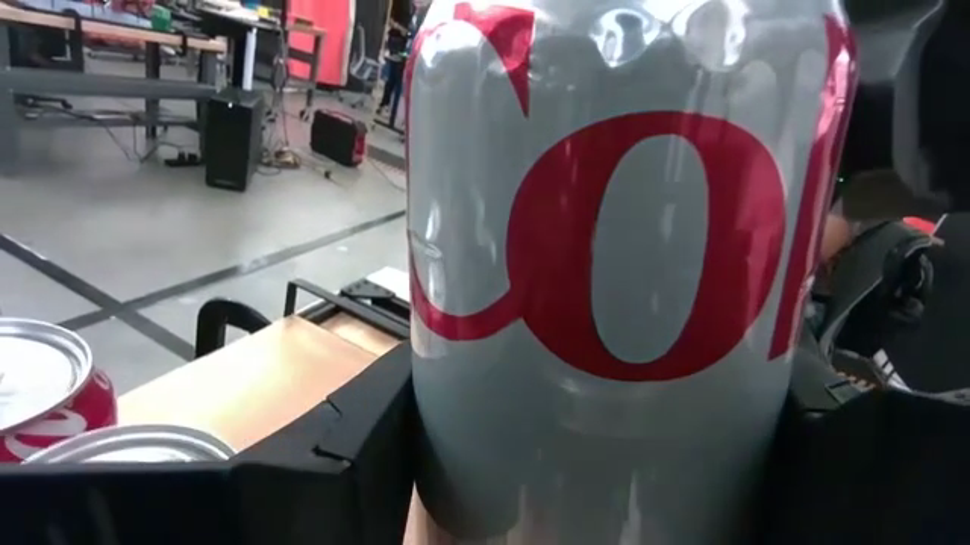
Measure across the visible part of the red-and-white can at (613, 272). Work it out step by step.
Physical size ≈ 5.5 cm
Opposite edges: (411, 272), (811, 272)
Size in pixels = 811 - 411 = 400 px
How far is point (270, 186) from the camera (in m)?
3.506
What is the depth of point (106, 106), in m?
3.297
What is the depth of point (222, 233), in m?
2.685
